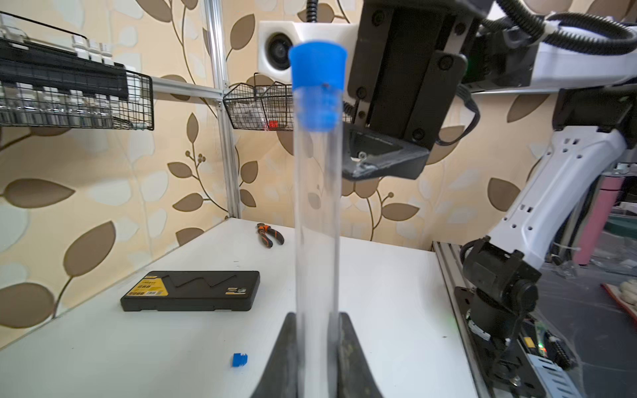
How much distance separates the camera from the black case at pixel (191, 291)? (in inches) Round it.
17 inches.
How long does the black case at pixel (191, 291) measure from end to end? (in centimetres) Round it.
25 centimetres.
